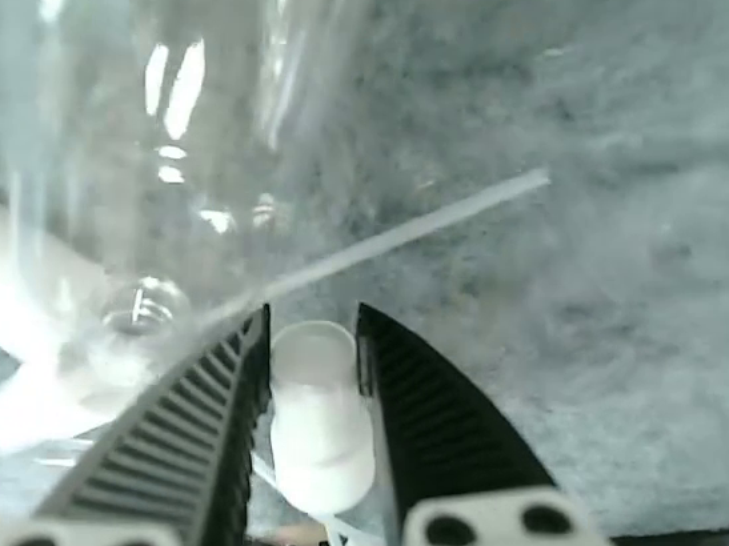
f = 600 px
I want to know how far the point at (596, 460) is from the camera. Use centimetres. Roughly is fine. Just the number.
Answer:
19
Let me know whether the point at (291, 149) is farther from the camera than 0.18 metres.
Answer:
no
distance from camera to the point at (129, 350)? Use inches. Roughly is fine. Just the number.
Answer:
6
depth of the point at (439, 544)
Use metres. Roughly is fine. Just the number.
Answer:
0.08
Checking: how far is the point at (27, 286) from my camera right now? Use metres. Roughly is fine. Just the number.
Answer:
0.14
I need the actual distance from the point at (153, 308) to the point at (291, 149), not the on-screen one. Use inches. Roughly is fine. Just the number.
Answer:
2
